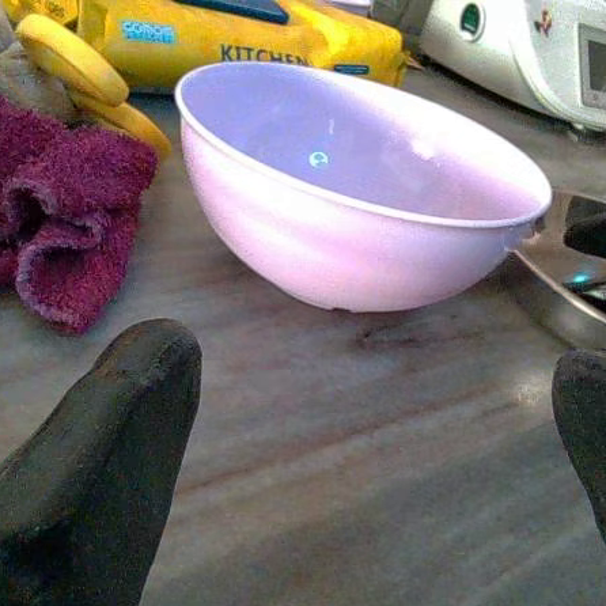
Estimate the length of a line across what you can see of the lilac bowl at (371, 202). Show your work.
True span ≈ 10.7 cm
Opposite edges: (182, 139), (508, 248)
Span in pixels = √((508 − 182)² + (248 − 139)²) = 344 px
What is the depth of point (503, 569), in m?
0.145
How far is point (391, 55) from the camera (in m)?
0.391
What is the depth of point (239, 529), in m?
0.135
